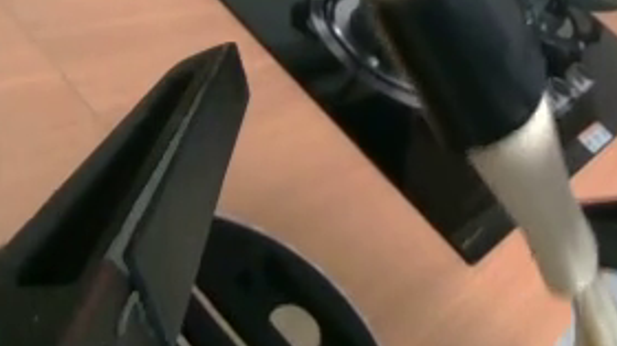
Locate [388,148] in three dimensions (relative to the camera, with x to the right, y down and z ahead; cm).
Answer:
(7.9, -2.4, 69.2)

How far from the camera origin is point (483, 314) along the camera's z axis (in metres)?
0.60

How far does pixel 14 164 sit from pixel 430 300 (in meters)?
0.32

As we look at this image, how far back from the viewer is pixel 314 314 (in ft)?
0.86

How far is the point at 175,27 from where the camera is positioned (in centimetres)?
66.8

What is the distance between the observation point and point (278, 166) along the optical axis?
0.61 meters

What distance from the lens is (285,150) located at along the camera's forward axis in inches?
24.74

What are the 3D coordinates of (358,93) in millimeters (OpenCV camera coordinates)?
(52, -81, 730)

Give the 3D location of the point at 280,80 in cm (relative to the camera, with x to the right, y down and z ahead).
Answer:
(-2.3, -8.8, 68.7)

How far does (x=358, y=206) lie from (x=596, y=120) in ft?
1.40

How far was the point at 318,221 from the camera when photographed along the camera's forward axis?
59.3 cm

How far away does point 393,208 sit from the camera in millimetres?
645

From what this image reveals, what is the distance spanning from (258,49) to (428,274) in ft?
0.86

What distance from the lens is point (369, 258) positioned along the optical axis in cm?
59.1

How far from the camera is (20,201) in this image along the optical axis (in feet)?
1.62
